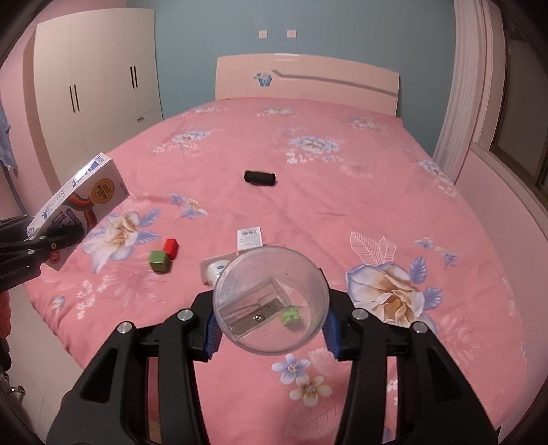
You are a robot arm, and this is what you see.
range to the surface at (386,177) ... 62 centimetres
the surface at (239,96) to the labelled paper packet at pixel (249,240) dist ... 197 centimetres
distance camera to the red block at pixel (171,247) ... 37 centimetres
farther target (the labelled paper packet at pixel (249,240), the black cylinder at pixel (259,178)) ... The black cylinder
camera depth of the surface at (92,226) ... 15 centimetres
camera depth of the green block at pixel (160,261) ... 34 centimetres
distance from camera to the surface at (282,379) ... 21 centimetres
